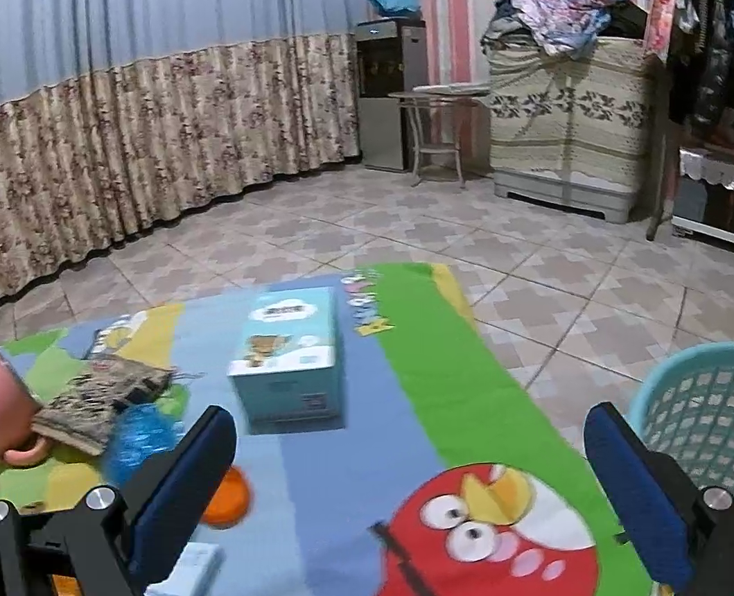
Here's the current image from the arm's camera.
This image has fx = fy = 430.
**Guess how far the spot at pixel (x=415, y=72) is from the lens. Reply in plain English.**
Somewhere near 249.0 centimeters.

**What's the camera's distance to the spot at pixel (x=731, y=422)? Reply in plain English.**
That's 27.4 centimeters.

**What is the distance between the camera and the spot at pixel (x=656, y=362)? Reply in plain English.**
Maybe 93.8 centimeters.

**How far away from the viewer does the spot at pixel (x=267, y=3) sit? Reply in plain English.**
214.8 centimeters from the camera.

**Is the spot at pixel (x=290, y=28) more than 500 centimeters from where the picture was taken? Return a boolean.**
false

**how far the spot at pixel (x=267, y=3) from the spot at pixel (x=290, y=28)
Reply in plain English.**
~23.5 centimeters

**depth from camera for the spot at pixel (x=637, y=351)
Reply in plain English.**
I'd say 99.4 centimeters.

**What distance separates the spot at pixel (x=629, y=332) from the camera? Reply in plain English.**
106.9 centimeters, roughly.

